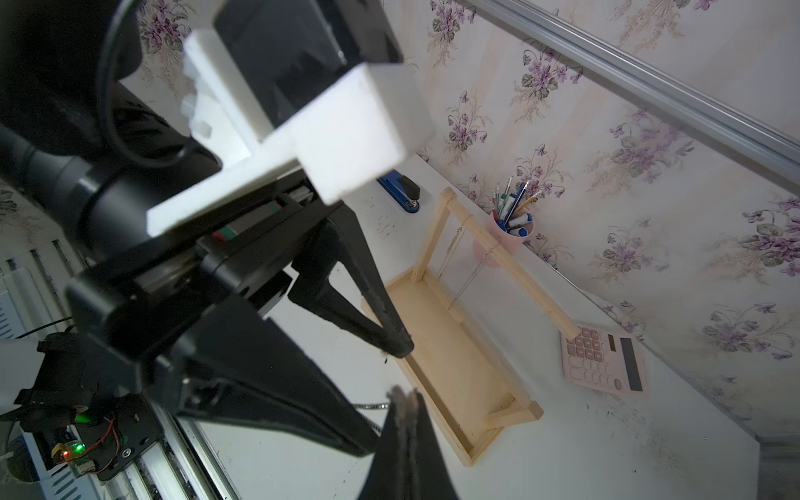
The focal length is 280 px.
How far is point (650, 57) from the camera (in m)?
0.422
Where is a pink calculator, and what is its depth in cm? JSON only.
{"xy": [601, 356], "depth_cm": 56.1}
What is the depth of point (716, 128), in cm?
38.3
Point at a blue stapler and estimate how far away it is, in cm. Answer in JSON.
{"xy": [406, 195], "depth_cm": 67.3}
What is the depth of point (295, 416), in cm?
10.9
